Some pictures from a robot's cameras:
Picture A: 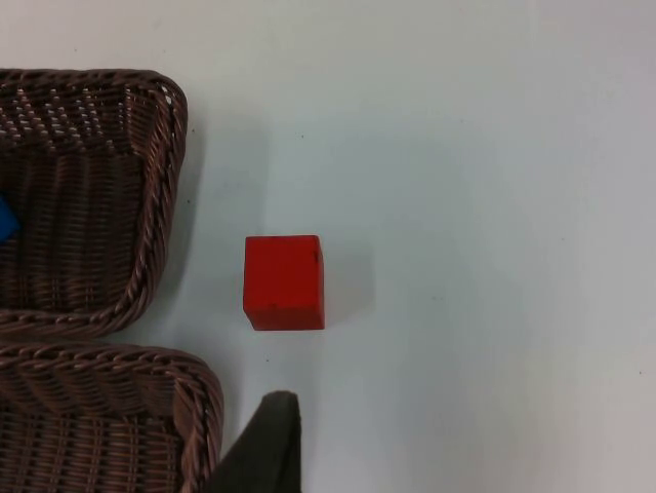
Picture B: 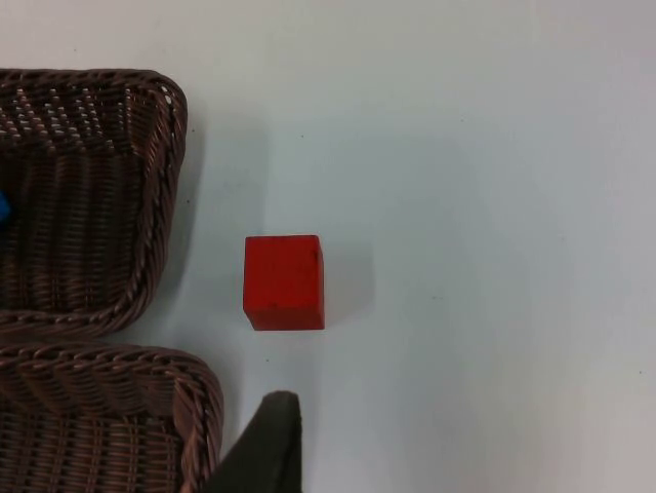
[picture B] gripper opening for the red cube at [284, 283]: 5.0 centimeters.
